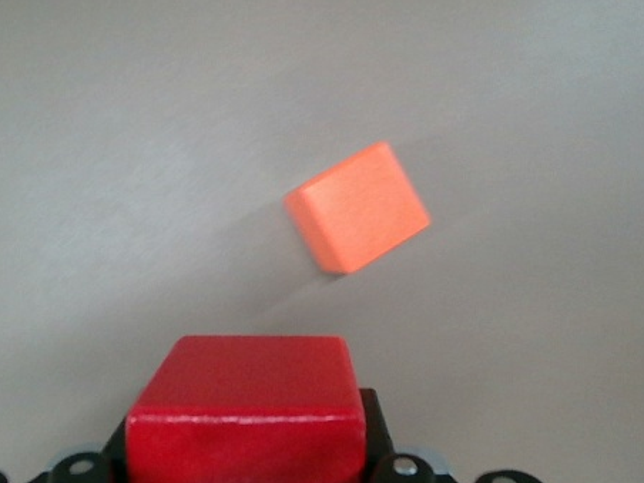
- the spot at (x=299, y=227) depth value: 310 millimetres
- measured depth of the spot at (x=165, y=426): 115 millimetres
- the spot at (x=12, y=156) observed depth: 273 millimetres
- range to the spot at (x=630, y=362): 368 millimetres
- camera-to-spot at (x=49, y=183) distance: 278 millimetres
